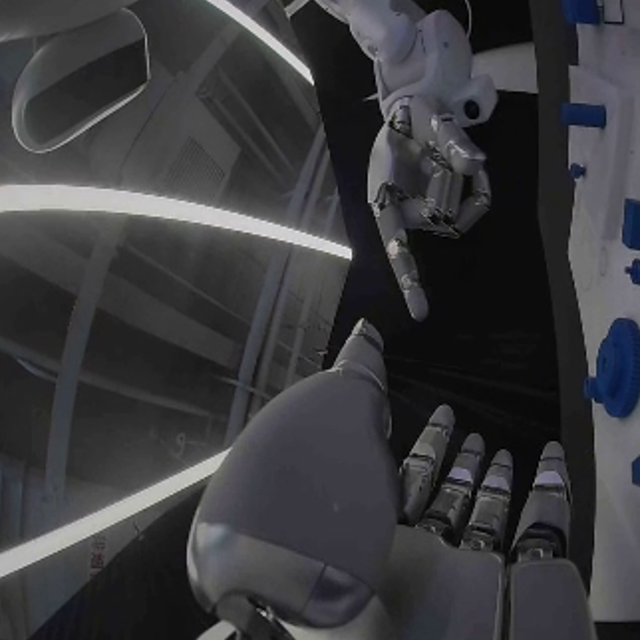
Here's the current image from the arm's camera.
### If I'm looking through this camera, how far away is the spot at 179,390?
approx. 210 centimetres

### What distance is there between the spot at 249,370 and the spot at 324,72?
approx. 188 centimetres

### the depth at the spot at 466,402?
approx. 98 centimetres

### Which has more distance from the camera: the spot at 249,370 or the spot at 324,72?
the spot at 249,370

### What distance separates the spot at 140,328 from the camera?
approx. 192 centimetres

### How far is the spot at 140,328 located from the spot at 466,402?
approx. 228 centimetres

